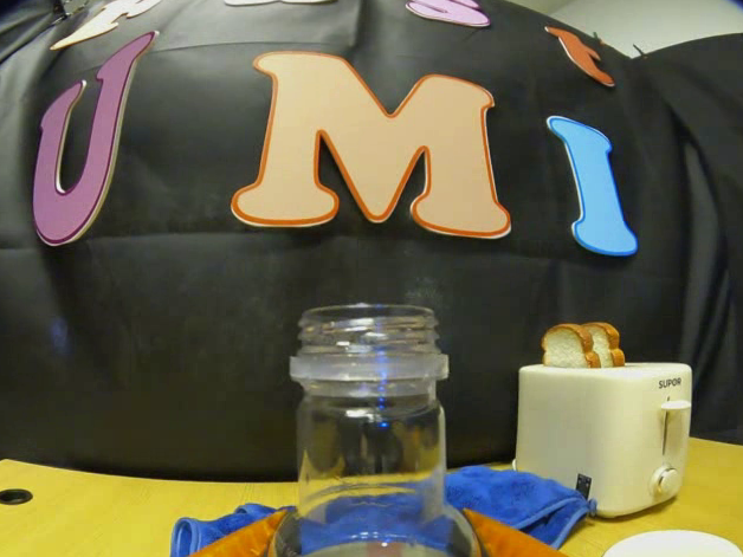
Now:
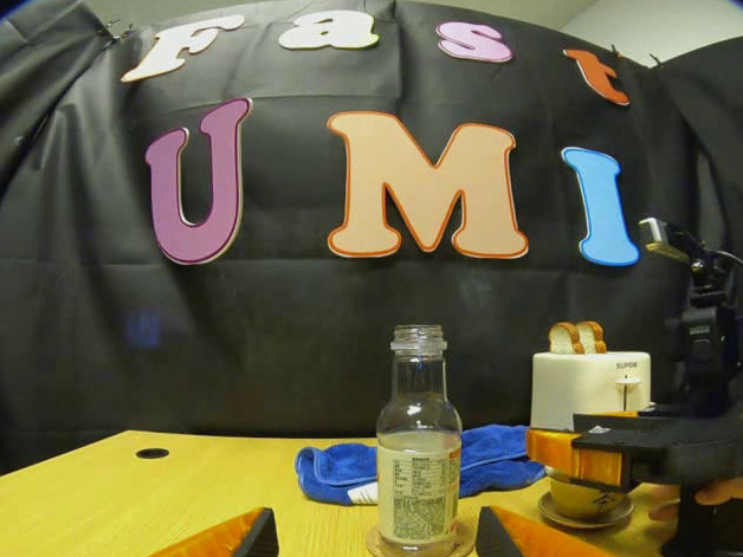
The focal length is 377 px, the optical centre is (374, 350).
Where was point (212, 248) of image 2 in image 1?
[79, 220]
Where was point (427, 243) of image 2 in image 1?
[376, 210]
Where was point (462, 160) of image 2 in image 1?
[426, 112]
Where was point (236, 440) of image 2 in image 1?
[120, 483]
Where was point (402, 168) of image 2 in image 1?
[347, 115]
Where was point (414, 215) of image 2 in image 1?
[359, 174]
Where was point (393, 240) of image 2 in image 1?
[327, 204]
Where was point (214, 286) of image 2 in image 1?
[86, 273]
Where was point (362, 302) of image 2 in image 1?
[279, 291]
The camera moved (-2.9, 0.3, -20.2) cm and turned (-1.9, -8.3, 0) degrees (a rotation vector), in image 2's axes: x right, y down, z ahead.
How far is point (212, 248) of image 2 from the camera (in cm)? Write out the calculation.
In image 1: (79, 220)
Lens distortion: too large to triangulate
Depth ≈ 58.3 cm
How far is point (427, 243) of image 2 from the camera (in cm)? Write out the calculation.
In image 1: (376, 210)
Lens distortion: too large to triangulate
Depth ≈ 62.7 cm
